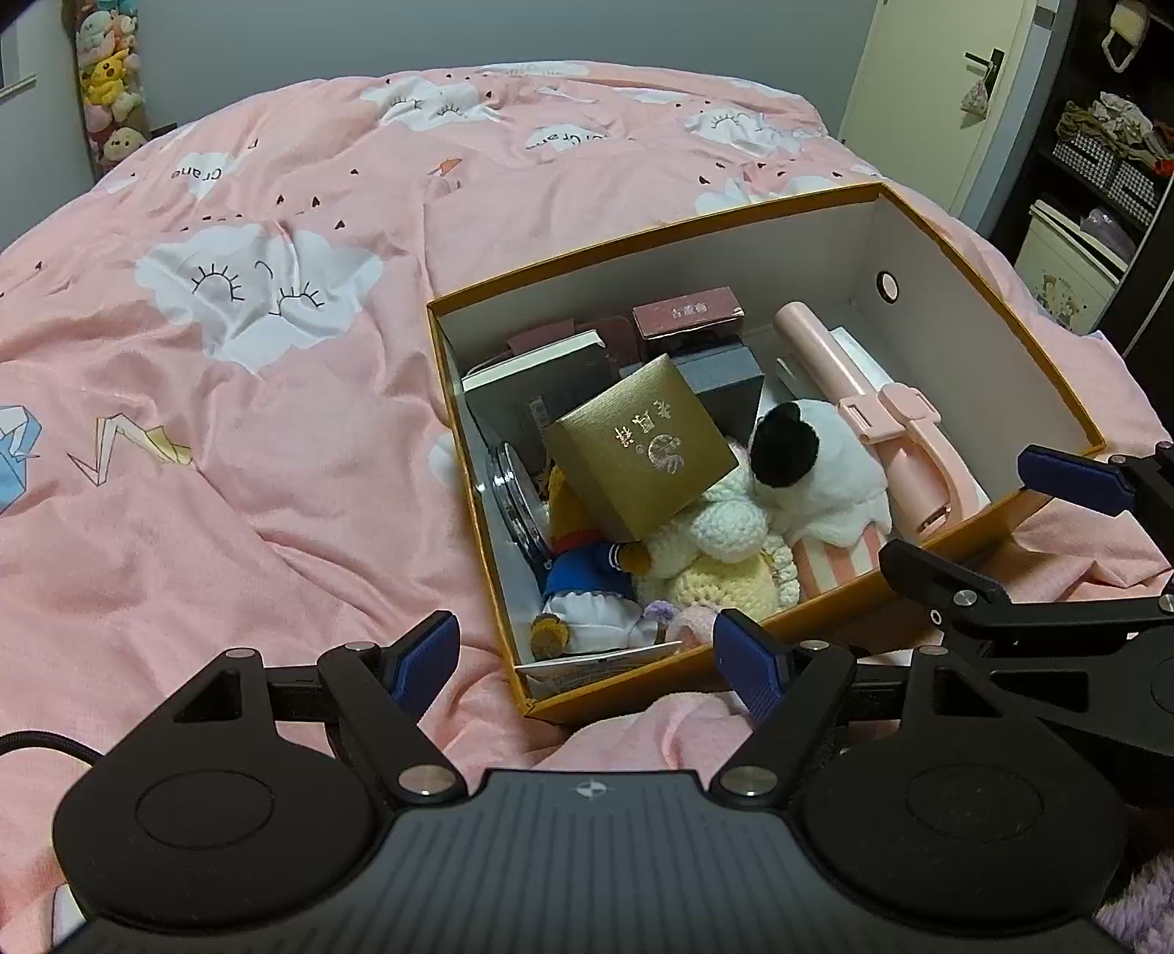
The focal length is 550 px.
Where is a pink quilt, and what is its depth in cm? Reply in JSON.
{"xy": [241, 470], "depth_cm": 29.3}
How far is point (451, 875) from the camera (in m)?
0.043
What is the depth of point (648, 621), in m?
0.239
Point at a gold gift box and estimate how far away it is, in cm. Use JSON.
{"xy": [639, 448], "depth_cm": 22.3}
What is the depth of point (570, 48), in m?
1.628
